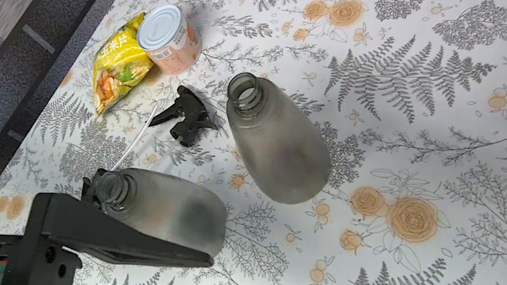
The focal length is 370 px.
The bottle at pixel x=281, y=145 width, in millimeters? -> About 65 millimetres.
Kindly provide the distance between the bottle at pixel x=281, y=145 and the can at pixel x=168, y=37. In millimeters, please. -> The distance is about 263 millimetres.
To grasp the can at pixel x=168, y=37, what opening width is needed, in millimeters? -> About 95 millimetres.
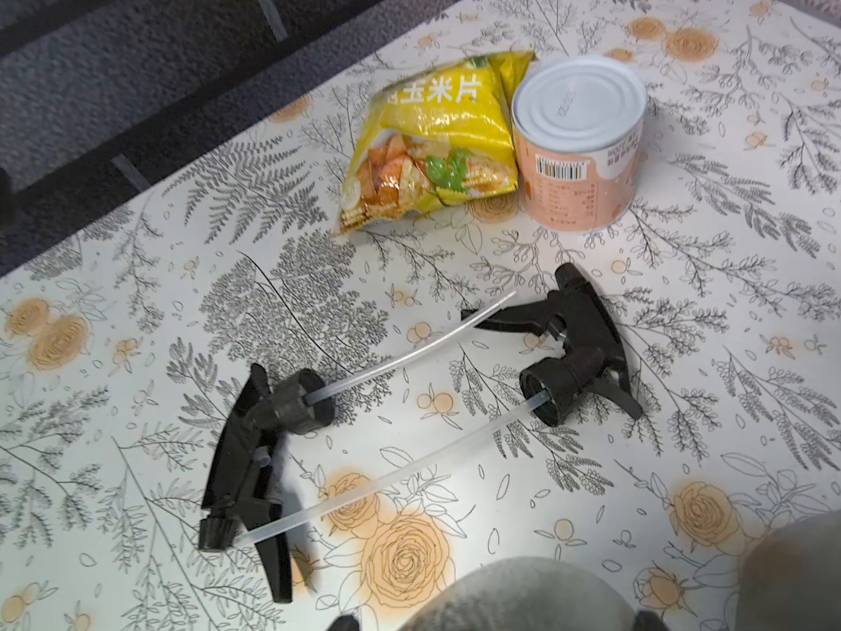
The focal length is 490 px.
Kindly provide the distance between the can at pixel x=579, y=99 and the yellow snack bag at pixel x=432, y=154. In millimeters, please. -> The distance is about 89 millimetres.
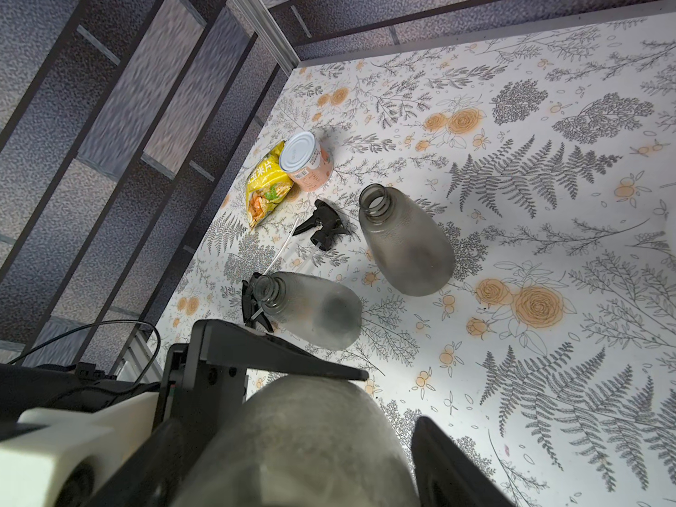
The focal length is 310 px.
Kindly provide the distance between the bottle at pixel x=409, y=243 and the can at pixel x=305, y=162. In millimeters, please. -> The distance is about 258 millimetres.
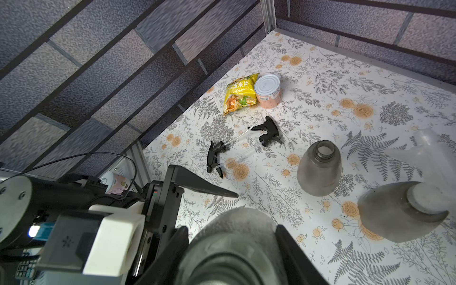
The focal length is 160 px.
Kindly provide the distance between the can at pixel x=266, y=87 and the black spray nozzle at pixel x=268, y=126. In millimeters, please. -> The distance is about 105 millimetres.
